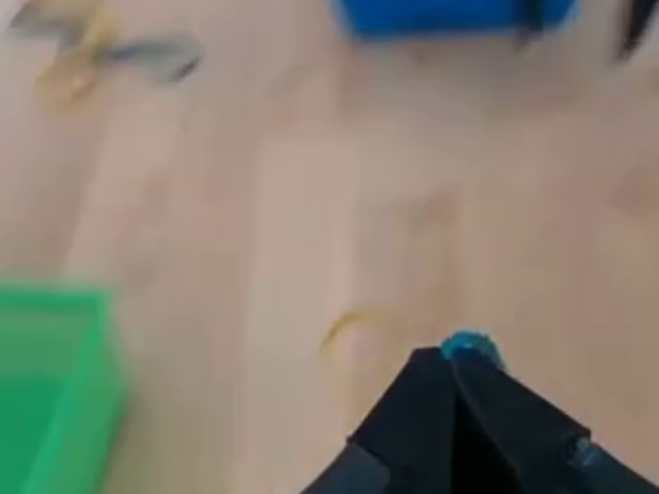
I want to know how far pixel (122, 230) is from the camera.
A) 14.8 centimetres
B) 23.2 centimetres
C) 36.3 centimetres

C

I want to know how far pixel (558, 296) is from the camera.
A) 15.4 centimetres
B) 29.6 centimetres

B

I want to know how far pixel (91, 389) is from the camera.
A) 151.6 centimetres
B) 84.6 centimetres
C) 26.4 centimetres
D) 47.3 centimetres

C

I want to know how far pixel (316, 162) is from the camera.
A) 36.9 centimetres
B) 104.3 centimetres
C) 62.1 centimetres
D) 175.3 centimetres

A

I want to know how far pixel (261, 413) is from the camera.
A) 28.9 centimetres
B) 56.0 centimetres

A

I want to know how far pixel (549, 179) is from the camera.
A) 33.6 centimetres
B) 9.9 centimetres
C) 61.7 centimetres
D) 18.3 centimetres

A

